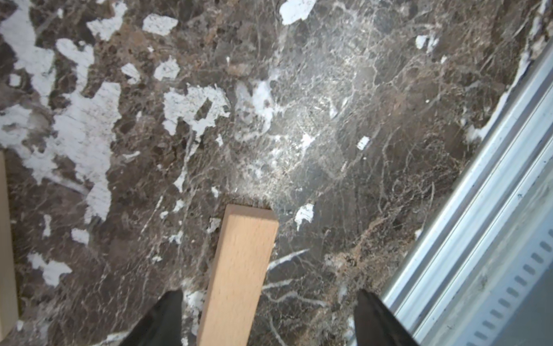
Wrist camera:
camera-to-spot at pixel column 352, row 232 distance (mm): 190
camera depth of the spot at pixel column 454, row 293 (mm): 227
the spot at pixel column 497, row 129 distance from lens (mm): 193
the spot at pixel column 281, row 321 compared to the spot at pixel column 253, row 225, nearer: spot at pixel column 253, row 225
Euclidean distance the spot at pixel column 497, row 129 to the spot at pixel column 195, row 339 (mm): 241
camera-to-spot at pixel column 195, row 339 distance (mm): 188
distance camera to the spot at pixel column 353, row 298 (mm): 209
